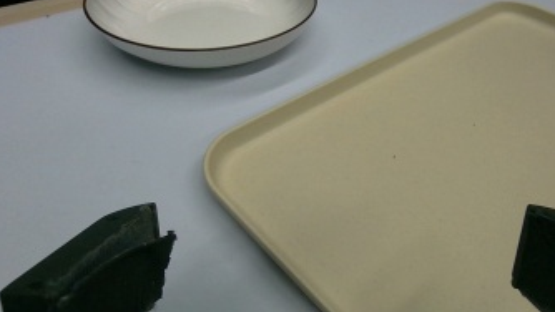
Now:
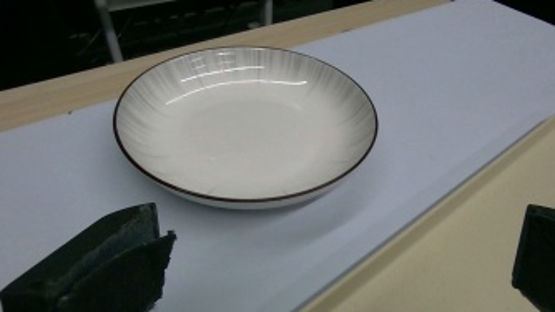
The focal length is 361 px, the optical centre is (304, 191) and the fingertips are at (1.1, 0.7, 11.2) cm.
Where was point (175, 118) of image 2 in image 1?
[141, 15]
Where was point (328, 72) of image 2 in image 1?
out of view
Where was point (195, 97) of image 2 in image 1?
out of view
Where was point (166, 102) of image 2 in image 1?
out of view
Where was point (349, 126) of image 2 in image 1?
[291, 1]
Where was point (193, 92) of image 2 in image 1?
out of view
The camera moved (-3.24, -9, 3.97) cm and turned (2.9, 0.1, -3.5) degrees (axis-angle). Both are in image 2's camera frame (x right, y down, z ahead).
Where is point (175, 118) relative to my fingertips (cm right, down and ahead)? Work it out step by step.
Same point in image 1: (141, 15)
Lens distortion: small
Corrected for the turn = (141, 15) rotated by (-2.9, -0.1, 3.5) degrees = (154, 28)
Shift in y = 28 - 118 = -90 px
Pixels from centre = 28 - 191 = -163 px
Depth = (focal length * move down - pixels from centre * move ahead) / shift = (361 * (-9) - (-163) * 3.97) / (-90) = (-3249 - (-647.11)) / (-90) = -2601.89 / (-90) = 28.9 cm
Right of the camera = (x - centre x) * depth / focal length = (175 - 304) * 28.9 / 361 = -10.3 cm
Down from the camera = (y - centre y) * depth / focal length = (118 - 191) * 28.9 / 361 = -5.8 cm
Offset = (right, down, depth) - fingertips = (-10.3, -5.8, 28.9) - (1.1, 0.7, 11.2) = (-11.4, -6.5, 17.7) cm
Between the fingers? no
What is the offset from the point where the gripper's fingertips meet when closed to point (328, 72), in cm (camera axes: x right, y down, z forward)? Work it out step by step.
Same point in image 1: out of view, so can't triangulate
Depth: about 30.6 cm
Right of the camera = (x - centre x) * depth / focal length = (328 - 304) * 30.6 / 361 = 2.0 cm
Down from the camera = (y - centre y) * depth / focal length = (72 - 191) * 30.6 / 361 = -10.1 cm
Offset = (right, down, depth) - fingertips = (2.0, -10.1, 30.6) - (1.1, 0.7, 11.2) = (0.9, -10.8, 19.4) cm
Between the fingers? no
